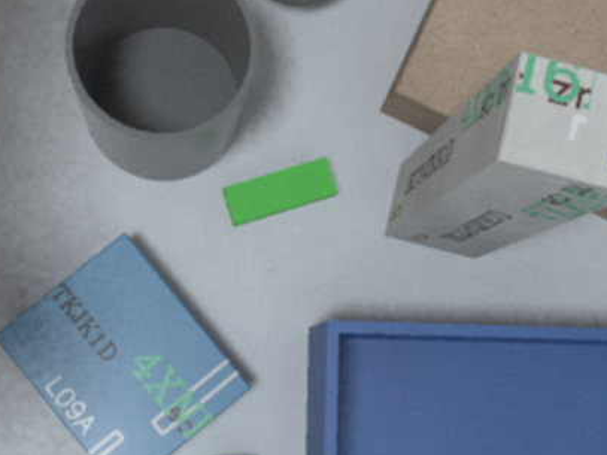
i need the depth for the box at pixel 524,157
(in inches) Round it. Say it as you would aloud.
fifteen inches
What distance separates the box at pixel 524,157 from the block at pixel 279,191, in inches? Round it. Say it as you would aloud.
eight inches
Checking: how far is the mug at pixel 158,58 from my camera right now, in inches? Round it. Say it as you would aloud.
twenty-three inches
Range to pixel 382,364, in inches? Round it. Say it as you would aloud.
twenty-three inches
